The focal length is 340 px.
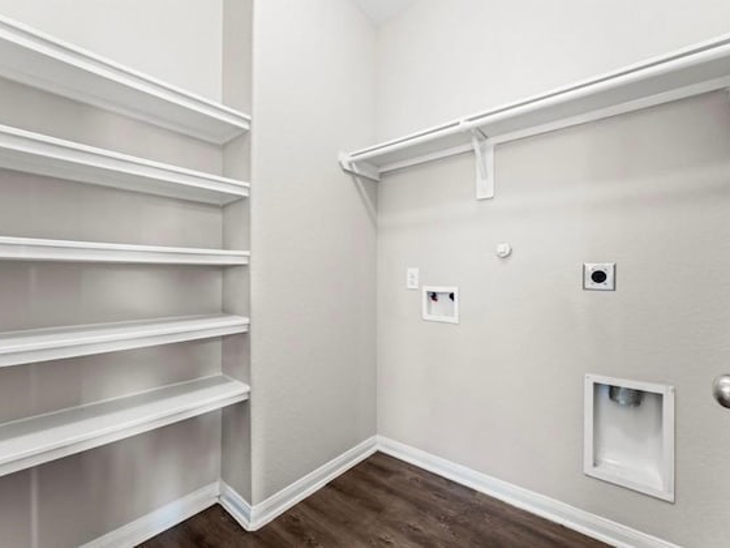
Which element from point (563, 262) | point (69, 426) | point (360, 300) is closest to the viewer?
point (69, 426)

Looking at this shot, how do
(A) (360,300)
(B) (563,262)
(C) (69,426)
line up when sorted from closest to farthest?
(C) (69,426)
(B) (563,262)
(A) (360,300)

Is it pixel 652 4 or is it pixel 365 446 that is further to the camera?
pixel 365 446

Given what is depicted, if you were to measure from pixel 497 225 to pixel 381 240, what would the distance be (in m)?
0.77

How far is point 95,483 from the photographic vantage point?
4.42ft

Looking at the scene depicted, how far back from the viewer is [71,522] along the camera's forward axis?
1.29 m

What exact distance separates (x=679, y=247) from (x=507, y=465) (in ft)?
4.07

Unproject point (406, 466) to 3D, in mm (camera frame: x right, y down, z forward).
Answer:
(246, 1150, 2009)

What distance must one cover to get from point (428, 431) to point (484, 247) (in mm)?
1125

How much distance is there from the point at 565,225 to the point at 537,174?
0.28m

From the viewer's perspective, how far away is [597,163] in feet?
4.76

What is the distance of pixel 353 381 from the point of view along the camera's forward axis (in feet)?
6.81

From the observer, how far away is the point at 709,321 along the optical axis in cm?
123

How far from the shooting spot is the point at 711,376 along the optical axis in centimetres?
123

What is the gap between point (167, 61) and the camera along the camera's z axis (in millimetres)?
1552

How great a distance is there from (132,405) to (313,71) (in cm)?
182

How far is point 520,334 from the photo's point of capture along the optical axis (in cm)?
165

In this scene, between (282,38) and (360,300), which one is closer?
(282,38)

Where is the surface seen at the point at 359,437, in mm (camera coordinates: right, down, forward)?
(-37, 1026, 2107)

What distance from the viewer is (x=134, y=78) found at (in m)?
1.24

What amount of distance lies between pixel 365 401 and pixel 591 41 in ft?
7.20

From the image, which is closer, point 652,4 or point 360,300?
point 652,4

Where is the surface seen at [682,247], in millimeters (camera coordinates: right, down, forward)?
(1212, -102, 1278)
